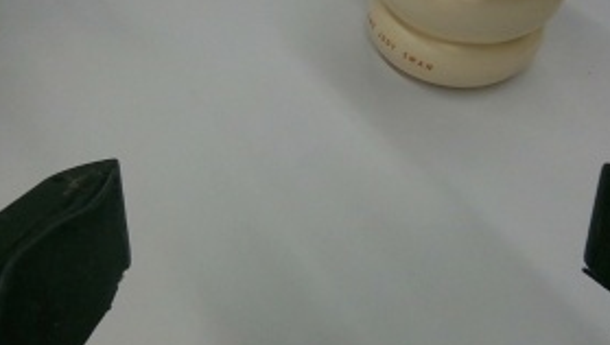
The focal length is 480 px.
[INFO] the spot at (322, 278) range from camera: 21 cm.
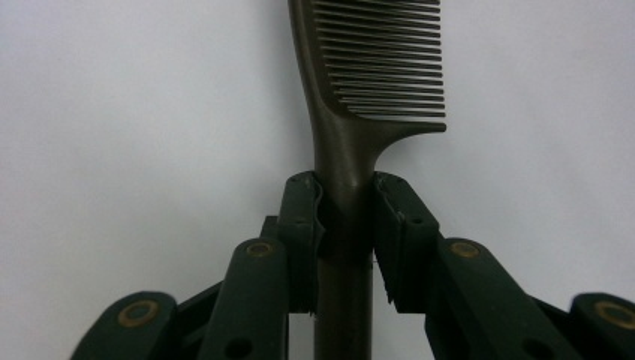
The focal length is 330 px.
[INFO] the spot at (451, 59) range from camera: 12 cm.
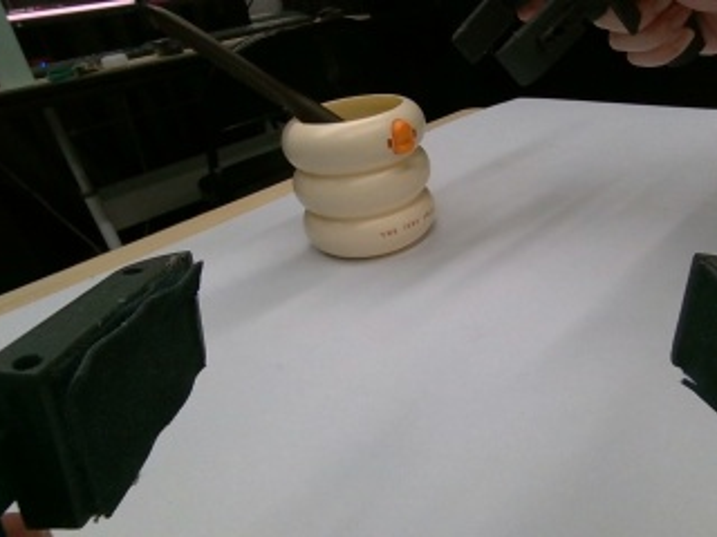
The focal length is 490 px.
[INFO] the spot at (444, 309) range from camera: 29 cm.
